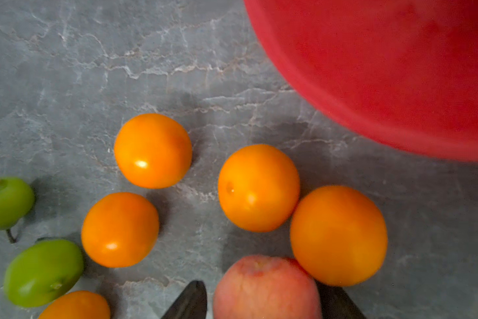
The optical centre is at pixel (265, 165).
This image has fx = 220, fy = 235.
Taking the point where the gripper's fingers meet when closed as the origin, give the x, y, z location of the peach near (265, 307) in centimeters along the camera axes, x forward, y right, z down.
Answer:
(-2.4, 0.1, -0.8)
